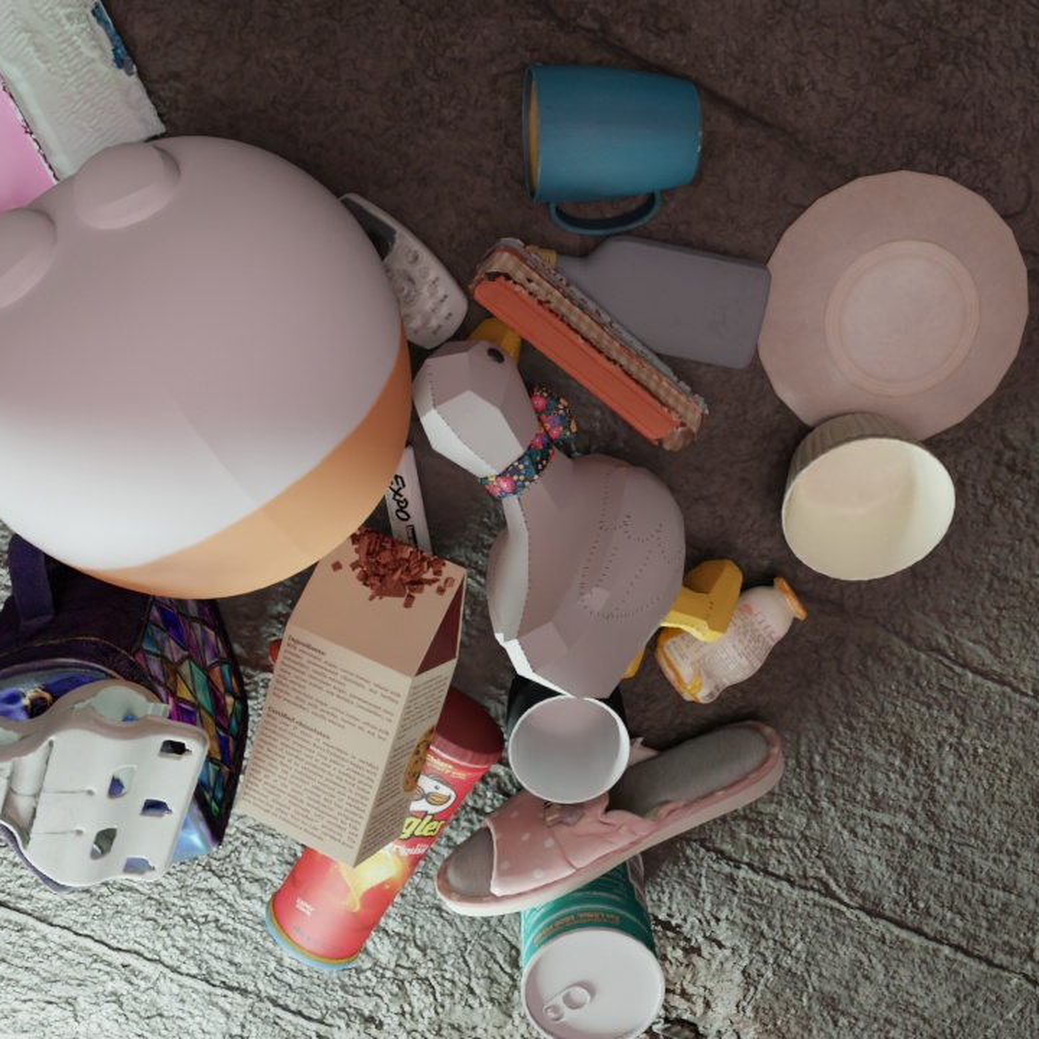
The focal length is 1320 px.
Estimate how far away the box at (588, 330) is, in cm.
85.5
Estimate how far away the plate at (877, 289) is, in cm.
90.0
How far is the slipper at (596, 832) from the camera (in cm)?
96.8
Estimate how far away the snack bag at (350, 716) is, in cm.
88.2
